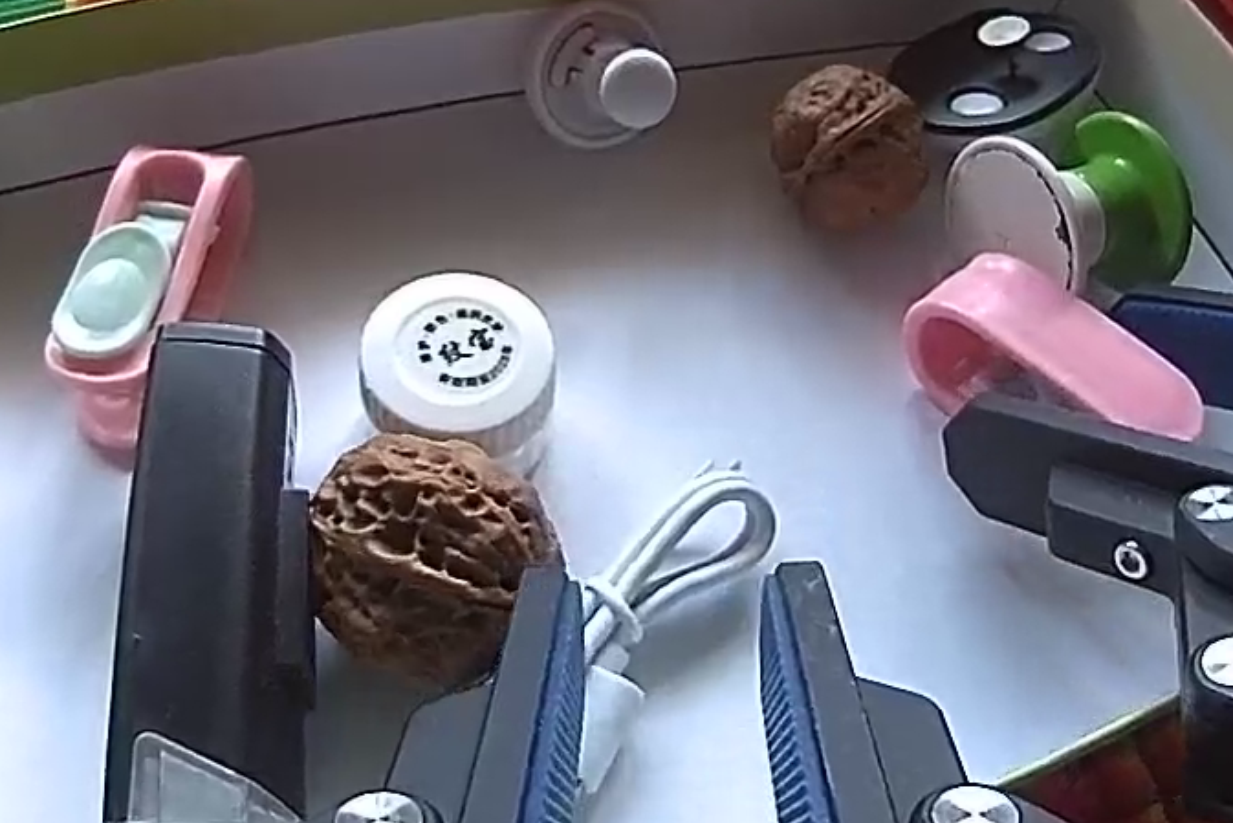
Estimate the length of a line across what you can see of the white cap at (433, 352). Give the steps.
True size ≈ 2.7 cm
Opposite edges: (361, 331), (555, 388)
Size in the image = √((555 - 361)² + (388 - 331)²) = 202 px
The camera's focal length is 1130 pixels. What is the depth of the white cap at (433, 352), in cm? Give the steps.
Distance from the camera = focal length × true size / size in the image = 1130 × 2.7 / 202 = 15.1 cm
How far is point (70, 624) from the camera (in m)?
0.134
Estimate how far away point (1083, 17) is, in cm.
23.4
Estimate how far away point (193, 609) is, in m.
0.113
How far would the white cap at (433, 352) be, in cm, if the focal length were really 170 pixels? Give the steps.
Distance from the camera = focal length × true size / size in the image = 170 × 2.7 / 202 = 2.3 cm
